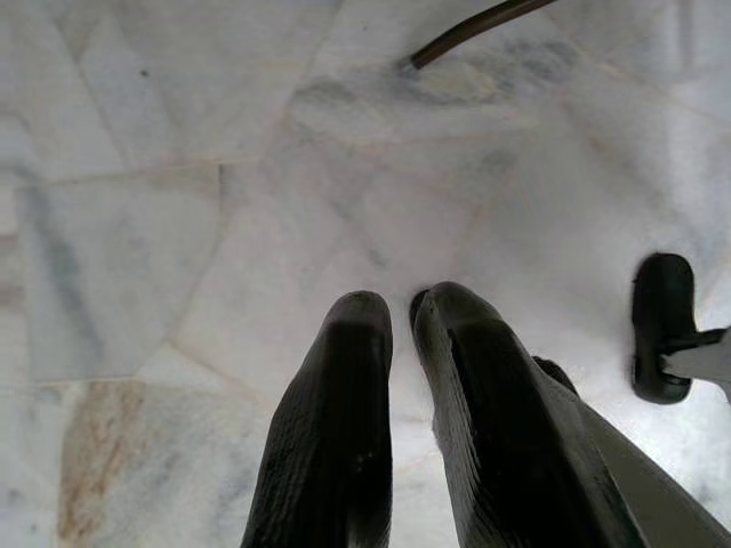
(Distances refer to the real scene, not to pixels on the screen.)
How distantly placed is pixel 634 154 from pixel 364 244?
38.8 centimetres

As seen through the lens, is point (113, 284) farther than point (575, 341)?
Yes

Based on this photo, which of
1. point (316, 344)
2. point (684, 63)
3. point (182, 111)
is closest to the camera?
point (316, 344)

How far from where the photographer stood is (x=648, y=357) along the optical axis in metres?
0.60

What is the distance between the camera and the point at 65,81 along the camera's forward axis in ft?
2.63

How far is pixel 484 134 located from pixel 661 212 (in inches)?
10.24

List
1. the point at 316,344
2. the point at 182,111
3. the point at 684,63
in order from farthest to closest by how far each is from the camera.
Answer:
the point at 182,111, the point at 684,63, the point at 316,344

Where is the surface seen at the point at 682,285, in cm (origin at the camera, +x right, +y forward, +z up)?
(40.3, 59.3, -1.5)

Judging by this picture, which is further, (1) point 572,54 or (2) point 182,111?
(2) point 182,111

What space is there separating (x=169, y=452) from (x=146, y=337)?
0.18 meters

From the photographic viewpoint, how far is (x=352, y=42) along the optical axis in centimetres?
66.9

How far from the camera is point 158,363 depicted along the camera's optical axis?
70.9 cm

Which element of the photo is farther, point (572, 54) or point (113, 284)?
point (113, 284)

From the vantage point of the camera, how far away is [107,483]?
73.0cm

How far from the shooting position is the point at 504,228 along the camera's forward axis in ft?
2.12

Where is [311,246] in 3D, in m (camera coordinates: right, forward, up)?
(-0.086, 0.680, 0.041)

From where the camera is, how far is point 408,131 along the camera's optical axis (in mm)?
660

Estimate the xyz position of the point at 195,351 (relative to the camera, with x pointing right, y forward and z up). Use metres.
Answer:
(-0.264, 0.701, -0.117)

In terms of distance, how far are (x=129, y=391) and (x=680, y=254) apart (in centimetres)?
82.3

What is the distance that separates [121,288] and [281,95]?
0.39 m

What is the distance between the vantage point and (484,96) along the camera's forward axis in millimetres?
645

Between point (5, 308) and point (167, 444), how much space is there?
0.35 meters

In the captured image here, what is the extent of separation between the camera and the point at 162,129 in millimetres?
720
